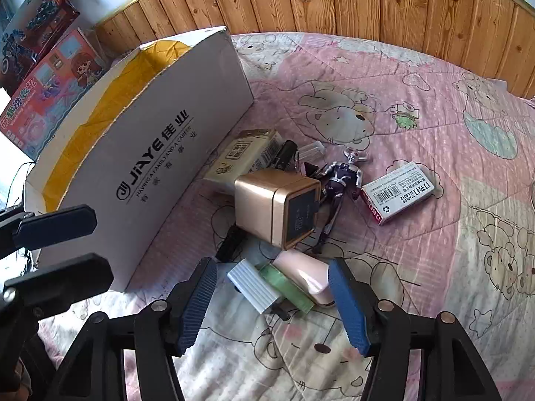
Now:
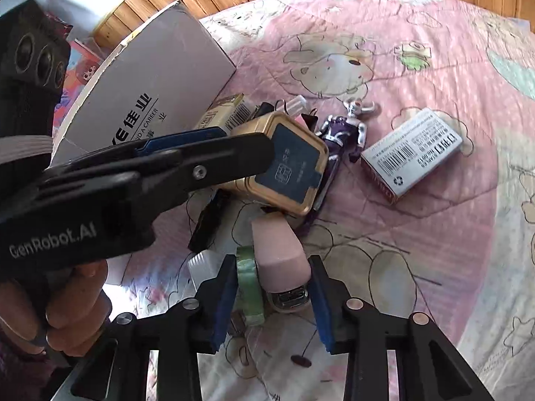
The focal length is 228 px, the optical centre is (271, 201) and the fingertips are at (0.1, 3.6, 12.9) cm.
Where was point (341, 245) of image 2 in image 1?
[351, 258]
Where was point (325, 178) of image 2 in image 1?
[334, 210]
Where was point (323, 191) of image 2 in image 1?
[332, 219]
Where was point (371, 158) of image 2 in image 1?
[369, 191]
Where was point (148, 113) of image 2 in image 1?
[183, 129]
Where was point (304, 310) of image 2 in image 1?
[327, 309]
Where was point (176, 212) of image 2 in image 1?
[200, 226]
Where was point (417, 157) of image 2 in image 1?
[401, 195]
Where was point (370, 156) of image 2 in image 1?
[368, 189]
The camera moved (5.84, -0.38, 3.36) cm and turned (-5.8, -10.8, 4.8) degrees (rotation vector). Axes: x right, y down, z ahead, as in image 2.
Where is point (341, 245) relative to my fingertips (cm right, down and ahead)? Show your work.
Match in image 1: (351, 258)
Lens distortion: small
Without the rotation = (351, 258) rotated by (5.8, 10.8, -4.8) degrees = (405, 229)
Parallax in x = 405 - 341 = 64 px
Pixels from centre = 405 - 271 = 134 px
Depth = (focal length × move right - pixels from centre × move ahead) / parallax = (228 × 5.84 - 134 × 3.36) / 64 = (1331.52 - 450.24) / 64 = 881.28 / 64 = 13.8 cm
Right of the camera ≈ 4.5 cm
Down from the camera ≈ 2.8 cm
From the fingertips = (right, down, depth) - fingertips = (4.5, 2.8, 13.8) - (0.1, 3.6, 12.9) = (4.4, -0.8, 0.9) cm
Would the fingertips close on that exact spot? maybe
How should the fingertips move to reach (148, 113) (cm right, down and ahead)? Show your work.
Match in image 1: (183, 129)
Lens distortion: too large to triangulate
Depth ≈ 18.4 cm
Right of the camera ≈ -11.8 cm
Down from the camera ≈ -8.4 cm
From the fingertips = (right, down, depth) - fingertips = (-11.8, -8.4, 18.4) - (0.1, 3.6, 12.9) = (-11.9, -12.0, 5.5) cm
Would the fingertips close on that exact spot? no
